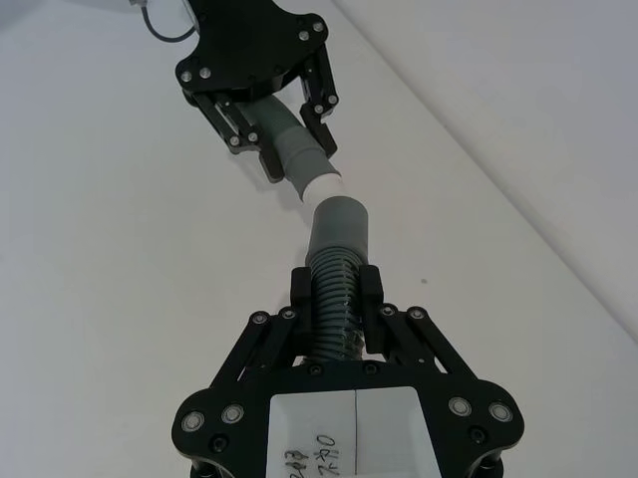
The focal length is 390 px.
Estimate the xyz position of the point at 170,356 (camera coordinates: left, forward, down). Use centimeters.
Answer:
(10.9, 28.5, 8.6)

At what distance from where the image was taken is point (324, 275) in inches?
6.60

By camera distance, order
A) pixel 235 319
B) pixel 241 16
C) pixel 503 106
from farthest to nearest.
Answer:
pixel 503 106
pixel 235 319
pixel 241 16

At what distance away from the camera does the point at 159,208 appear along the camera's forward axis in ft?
1.147

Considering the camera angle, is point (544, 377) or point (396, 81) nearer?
point (544, 377)

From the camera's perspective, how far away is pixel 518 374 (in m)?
0.318

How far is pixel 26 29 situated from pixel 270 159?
44.0cm

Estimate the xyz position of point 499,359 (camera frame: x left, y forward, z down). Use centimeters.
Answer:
(-14.8, 32.2, 10.1)

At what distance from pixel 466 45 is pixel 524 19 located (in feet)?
0.239

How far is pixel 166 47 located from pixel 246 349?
17.86 inches

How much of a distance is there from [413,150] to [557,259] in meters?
0.186

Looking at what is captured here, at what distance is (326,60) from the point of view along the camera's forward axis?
215mm

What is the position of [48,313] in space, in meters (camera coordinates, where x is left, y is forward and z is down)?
(0.202, 0.288, 0.055)

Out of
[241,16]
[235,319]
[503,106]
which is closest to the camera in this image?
[241,16]

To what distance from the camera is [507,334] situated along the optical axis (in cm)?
33.6

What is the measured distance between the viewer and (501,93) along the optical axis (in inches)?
17.09

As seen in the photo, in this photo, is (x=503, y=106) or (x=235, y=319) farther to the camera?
(x=503, y=106)

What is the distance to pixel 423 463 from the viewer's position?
0.092 meters

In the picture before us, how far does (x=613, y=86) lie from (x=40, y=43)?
1.943 ft

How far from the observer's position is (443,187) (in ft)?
1.367

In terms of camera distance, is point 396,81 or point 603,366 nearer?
point 603,366

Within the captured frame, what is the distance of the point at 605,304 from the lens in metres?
0.371

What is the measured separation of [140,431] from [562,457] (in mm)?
304
